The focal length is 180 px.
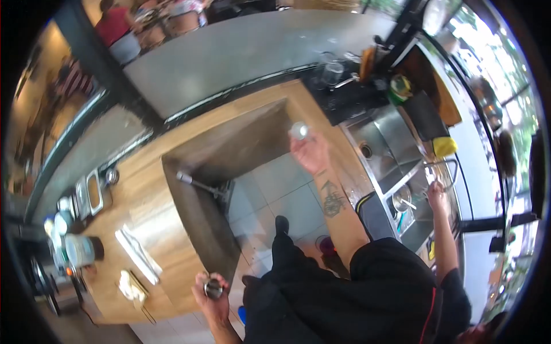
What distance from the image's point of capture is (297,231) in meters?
1.479

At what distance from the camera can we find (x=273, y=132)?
3.154 ft

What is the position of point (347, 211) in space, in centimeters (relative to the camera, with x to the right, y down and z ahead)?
(19.4, 9.9, 43.3)

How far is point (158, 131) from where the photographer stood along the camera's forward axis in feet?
1.906

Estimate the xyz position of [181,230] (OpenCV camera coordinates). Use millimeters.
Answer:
(-333, 202, 549)

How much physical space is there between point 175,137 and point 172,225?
0.340 meters

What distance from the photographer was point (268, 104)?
2.269 feet

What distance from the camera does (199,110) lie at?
617 mm

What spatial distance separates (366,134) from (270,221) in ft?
3.317

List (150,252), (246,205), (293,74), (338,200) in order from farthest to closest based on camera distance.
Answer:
(246,205) > (293,74) > (150,252) > (338,200)

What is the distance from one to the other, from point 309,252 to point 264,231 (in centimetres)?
44.2

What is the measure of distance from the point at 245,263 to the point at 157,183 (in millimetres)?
1086

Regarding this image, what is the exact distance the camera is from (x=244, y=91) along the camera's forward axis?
658 millimetres

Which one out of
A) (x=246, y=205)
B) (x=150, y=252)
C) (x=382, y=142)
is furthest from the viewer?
(x=246, y=205)

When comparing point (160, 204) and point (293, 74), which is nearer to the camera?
point (160, 204)

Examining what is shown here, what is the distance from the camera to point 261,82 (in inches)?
25.91

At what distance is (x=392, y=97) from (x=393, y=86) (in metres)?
0.067

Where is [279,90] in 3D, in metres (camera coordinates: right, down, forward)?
(0.023, -0.354, 0.685)

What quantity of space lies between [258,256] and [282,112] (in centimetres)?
117.0

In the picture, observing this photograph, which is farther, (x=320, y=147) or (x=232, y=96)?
(x=232, y=96)

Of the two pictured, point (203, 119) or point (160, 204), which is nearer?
point (160, 204)

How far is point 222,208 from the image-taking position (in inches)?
52.57

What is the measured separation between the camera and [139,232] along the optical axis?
52.5cm
